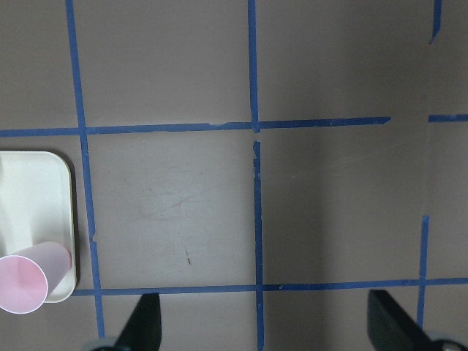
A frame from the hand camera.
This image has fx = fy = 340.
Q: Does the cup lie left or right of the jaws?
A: left
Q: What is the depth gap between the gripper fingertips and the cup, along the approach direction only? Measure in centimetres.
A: 28.6 cm
